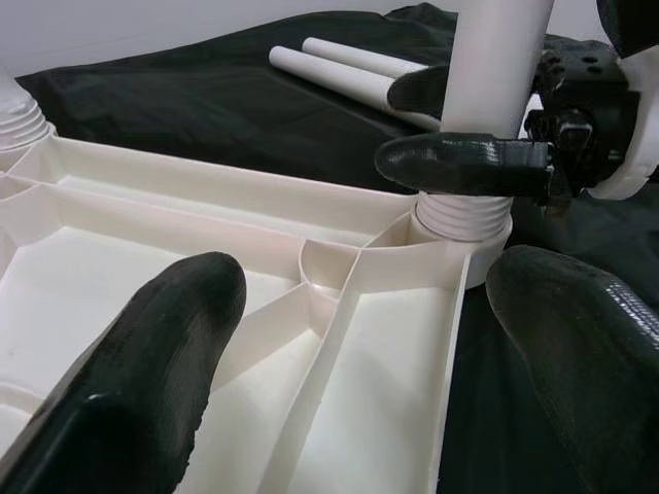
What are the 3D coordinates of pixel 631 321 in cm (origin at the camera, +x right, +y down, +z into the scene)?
(4.6, 1.2, 6.4)

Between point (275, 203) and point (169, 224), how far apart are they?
0.069 meters

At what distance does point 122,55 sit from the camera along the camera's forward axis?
484 mm

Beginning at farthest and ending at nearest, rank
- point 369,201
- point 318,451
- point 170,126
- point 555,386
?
point 170,126 > point 369,201 > point 318,451 > point 555,386

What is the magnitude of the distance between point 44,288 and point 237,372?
0.145 meters

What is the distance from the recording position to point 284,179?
274 mm

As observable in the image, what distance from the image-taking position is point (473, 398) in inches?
8.23

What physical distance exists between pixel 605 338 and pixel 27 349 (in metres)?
0.263

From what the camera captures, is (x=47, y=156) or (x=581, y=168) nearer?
(x=581, y=168)

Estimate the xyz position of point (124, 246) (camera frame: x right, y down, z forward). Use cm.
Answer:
(-14.0, 0.2, 28.2)

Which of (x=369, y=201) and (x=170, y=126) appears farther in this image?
(x=170, y=126)

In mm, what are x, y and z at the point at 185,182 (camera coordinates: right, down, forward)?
(-105, -44, 302)

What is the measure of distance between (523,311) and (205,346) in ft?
0.209

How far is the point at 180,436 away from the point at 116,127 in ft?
1.479

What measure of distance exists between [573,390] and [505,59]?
0.157 m

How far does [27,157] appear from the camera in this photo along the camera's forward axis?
0.950ft

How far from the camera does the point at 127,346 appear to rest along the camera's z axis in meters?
0.061

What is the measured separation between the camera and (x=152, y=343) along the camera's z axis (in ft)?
0.208

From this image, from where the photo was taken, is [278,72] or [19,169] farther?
[278,72]

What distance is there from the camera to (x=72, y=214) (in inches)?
11.43

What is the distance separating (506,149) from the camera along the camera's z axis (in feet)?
0.592

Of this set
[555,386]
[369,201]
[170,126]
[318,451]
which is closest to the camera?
[555,386]

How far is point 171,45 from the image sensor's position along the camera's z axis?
0.514 m
